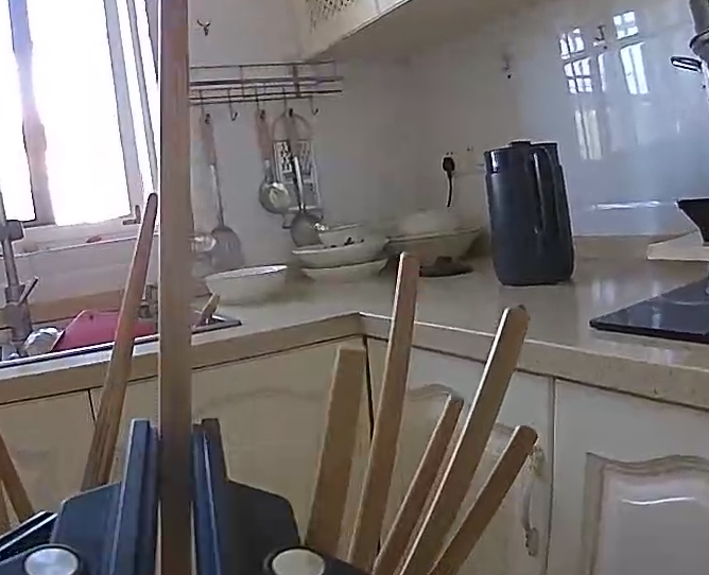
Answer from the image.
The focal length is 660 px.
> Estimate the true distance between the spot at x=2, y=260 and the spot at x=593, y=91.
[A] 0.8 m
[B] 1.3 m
B
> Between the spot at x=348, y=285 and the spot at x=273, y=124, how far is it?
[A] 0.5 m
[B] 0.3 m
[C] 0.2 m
A
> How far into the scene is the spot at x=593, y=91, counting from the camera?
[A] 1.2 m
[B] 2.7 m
A
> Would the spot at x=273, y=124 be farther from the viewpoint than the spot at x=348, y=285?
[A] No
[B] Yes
B
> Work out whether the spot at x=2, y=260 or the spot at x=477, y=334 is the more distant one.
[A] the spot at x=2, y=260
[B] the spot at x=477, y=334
A
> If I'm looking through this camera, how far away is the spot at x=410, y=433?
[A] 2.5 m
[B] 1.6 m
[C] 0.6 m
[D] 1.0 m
D
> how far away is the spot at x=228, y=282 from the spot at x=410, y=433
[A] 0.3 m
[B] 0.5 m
B
